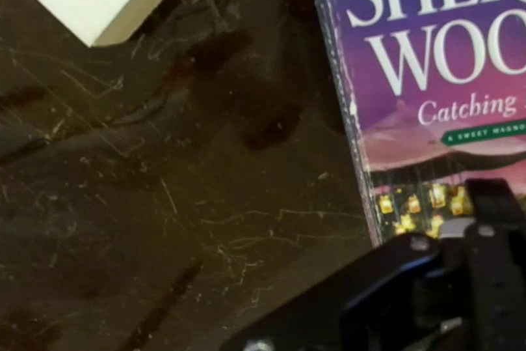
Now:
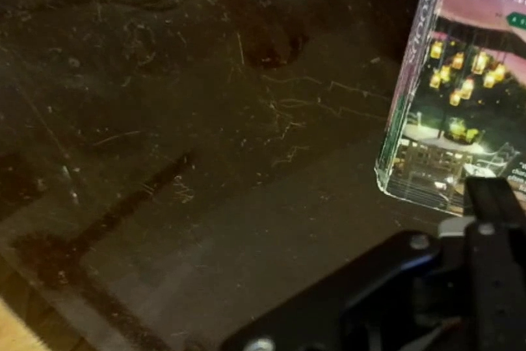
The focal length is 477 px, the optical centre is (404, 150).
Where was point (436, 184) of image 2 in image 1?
hidden
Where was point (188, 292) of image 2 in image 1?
out of view
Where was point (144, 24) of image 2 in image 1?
[57, 195]
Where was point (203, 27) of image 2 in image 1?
[121, 184]
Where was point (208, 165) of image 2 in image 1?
[166, 330]
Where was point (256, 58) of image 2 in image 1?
[190, 202]
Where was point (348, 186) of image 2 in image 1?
hidden
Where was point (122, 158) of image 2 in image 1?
[69, 343]
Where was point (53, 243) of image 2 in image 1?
out of view
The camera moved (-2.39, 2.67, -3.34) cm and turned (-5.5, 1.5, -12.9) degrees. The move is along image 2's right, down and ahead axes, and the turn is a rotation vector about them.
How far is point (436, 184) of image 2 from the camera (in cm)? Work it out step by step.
Same point in image 1: hidden, so can't triangulate
Depth ≈ 21.8 cm
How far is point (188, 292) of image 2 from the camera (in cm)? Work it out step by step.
Same point in image 1: out of view, so can't triangulate
Depth ≈ 30.1 cm
